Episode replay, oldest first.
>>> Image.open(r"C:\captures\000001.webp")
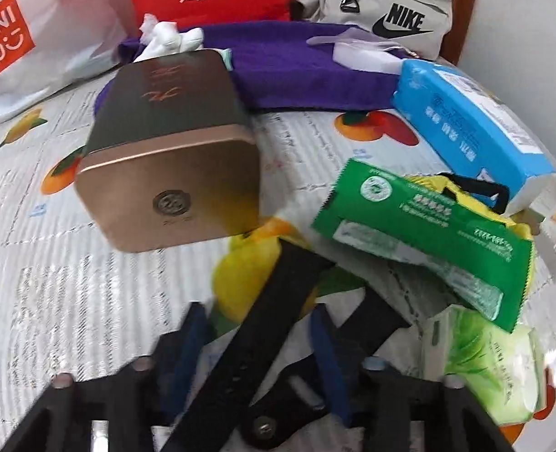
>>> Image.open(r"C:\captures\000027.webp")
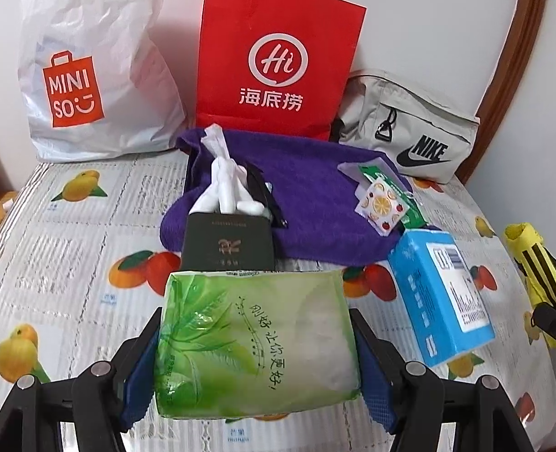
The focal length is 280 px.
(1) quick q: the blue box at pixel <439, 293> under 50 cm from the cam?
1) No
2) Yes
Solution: 2) Yes
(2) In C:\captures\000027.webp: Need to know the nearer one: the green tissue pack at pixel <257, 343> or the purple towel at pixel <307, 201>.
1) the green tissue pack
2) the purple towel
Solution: 1) the green tissue pack
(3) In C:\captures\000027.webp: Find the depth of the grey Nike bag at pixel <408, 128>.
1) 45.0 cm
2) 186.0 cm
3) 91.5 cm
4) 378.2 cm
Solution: 1) 45.0 cm
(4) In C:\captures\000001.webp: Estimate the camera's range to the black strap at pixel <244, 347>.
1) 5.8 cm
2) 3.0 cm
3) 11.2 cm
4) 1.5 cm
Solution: 3) 11.2 cm
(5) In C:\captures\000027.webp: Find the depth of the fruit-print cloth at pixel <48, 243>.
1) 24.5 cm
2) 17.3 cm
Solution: 1) 24.5 cm
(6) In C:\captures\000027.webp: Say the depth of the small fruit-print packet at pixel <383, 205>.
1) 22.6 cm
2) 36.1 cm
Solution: 2) 36.1 cm
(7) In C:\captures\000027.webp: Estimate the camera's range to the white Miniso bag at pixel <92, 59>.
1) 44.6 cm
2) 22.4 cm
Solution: 2) 22.4 cm
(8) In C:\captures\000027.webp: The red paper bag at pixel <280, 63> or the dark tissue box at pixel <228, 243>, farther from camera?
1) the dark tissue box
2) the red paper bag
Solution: 2) the red paper bag
